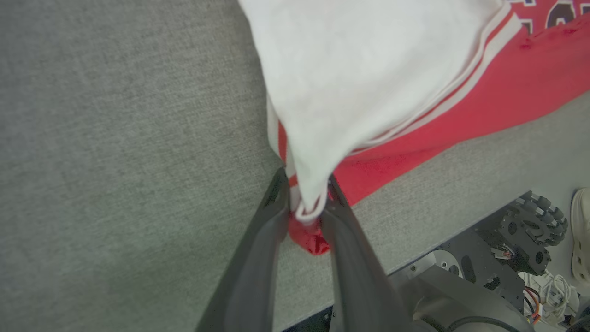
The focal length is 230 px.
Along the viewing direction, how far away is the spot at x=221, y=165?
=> Close to 100 millimeters.
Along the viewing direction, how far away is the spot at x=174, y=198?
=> Close to 97 millimeters.
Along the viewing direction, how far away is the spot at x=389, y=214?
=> Close to 126 millimeters.
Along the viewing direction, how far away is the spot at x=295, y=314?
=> Close to 122 millimeters.
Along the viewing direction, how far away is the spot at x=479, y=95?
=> Close to 122 millimeters.
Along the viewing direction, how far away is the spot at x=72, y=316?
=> Close to 91 millimeters.
